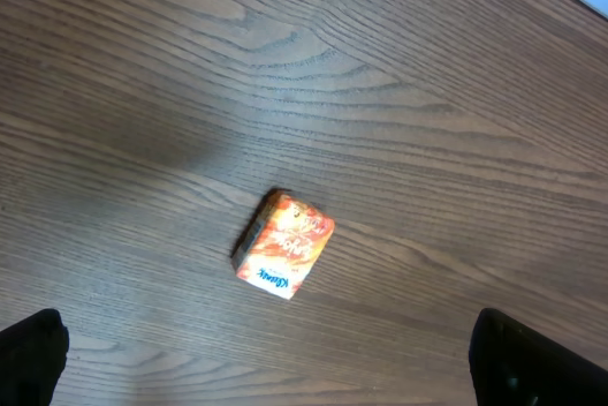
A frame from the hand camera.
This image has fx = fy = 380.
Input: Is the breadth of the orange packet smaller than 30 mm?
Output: No.
